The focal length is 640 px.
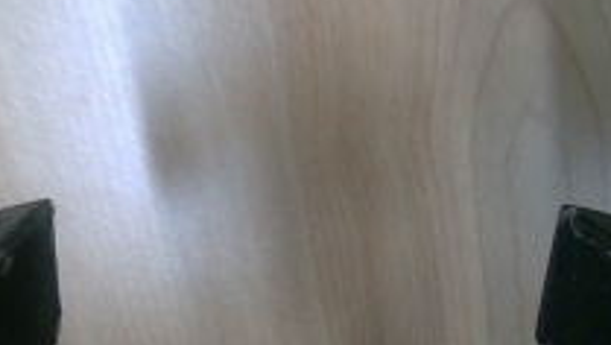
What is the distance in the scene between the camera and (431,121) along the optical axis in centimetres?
13.2

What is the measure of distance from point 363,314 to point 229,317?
1.19 inches

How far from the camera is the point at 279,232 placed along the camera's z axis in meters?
0.138

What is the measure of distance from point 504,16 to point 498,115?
1.9 centimetres

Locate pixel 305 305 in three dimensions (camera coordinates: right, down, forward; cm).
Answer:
(0.0, 3.0, 14.2)

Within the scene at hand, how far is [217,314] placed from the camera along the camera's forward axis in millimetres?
142

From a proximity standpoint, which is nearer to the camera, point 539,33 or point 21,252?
point 21,252

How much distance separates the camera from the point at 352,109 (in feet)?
0.430

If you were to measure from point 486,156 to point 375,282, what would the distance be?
0.035 m

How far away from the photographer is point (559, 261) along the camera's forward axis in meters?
0.096

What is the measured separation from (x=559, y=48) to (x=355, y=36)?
1.53 inches

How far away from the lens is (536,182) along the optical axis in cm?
13.5

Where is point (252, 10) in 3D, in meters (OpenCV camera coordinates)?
(-0.011, -0.032, 0.126)

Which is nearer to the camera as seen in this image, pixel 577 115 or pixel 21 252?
pixel 21 252

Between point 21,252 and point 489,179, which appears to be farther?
point 489,179

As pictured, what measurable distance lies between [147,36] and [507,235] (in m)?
0.085

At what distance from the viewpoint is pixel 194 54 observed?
0.128 m

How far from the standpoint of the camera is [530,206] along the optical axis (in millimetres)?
137

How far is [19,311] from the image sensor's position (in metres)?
0.079

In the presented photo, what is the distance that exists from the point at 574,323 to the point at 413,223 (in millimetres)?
48

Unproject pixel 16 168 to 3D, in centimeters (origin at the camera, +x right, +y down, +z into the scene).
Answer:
(-6.3, -0.1, 13.3)
